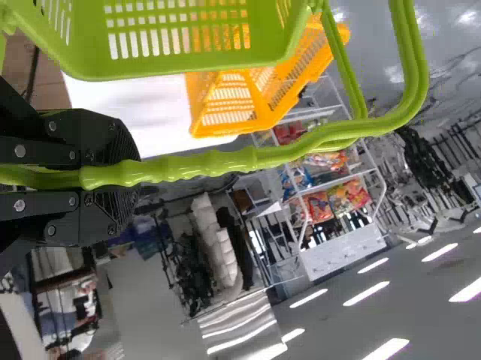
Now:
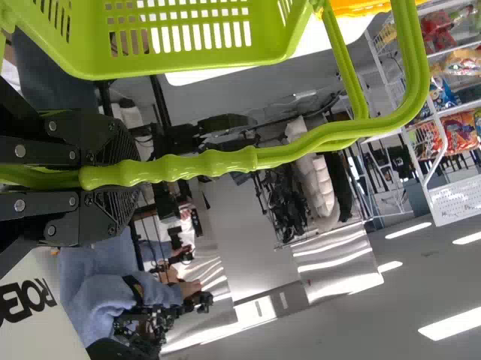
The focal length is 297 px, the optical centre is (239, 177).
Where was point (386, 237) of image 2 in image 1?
[290, 307]
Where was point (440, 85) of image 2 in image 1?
[302, 171]
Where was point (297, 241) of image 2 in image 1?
[203, 314]
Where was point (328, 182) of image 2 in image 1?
[231, 252]
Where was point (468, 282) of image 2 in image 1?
[354, 338]
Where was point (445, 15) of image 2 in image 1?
[301, 124]
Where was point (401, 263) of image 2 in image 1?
[303, 330]
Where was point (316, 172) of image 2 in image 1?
[219, 244]
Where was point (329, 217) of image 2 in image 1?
[233, 287]
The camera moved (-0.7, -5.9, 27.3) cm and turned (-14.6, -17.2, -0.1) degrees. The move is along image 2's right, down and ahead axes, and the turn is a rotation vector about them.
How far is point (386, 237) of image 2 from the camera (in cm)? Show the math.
Match in image 1: (290, 307)
Lens distortion: small
Corrected for the turn = (290, 307) rotated by (14.6, 17.2, 0.1) degrees = (382, 232)
Disparity in y = 232 − 237 = -5 px, too small to triangulate
Depth by eye ≈ 743.7 cm
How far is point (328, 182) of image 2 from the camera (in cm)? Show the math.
Match in image 1: (231, 252)
Lens distortion: small
Corrected for the turn = (231, 252) rotated by (14.6, 17.2, 0.1) degrees = (321, 176)
Disparity in x = 321 − 328 = -7 px, too small to triangulate
Depth by eye ≈ 322.3 cm
